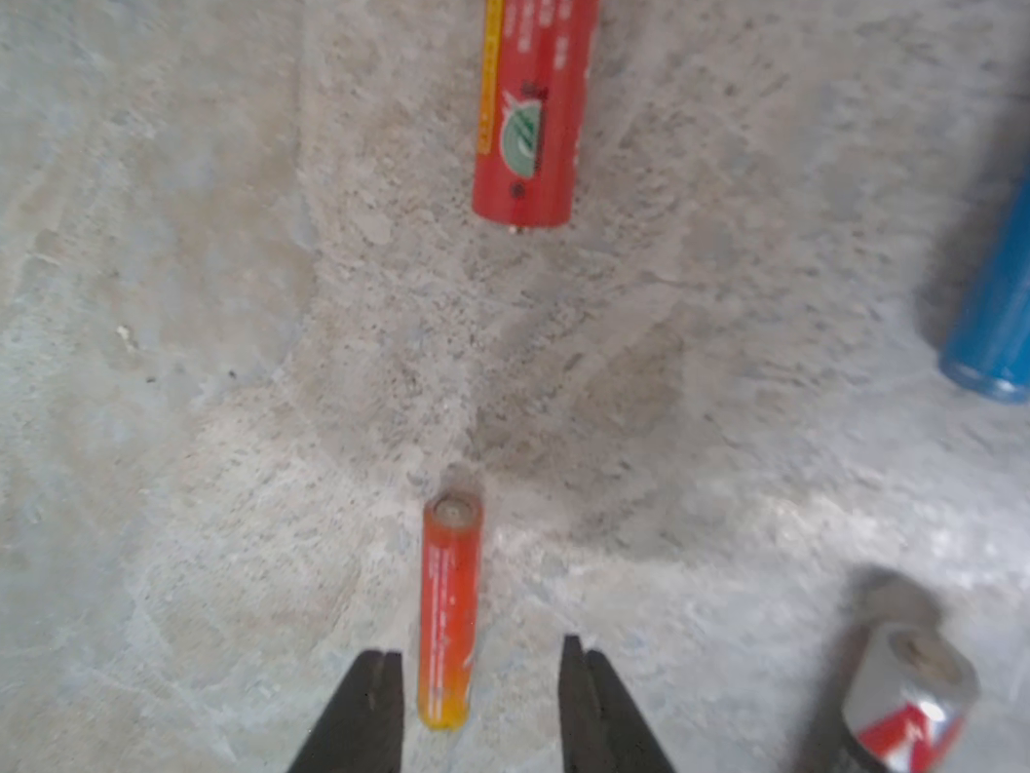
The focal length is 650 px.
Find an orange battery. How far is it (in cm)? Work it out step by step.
Location: (454, 515)
Edge pixels: (445, 729), (454, 490)
Size in pixels = sqrt((454 - 445)^2 + (729 - 490)^2) = 239 px
Real size ≈ 4.4 cm
Distance from the camera = focal length * real size / size in pixels = 650 * 4.4 / 239 = 12.0 cm
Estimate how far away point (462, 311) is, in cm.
10.1
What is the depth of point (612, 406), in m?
0.100
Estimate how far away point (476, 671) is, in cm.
12.4
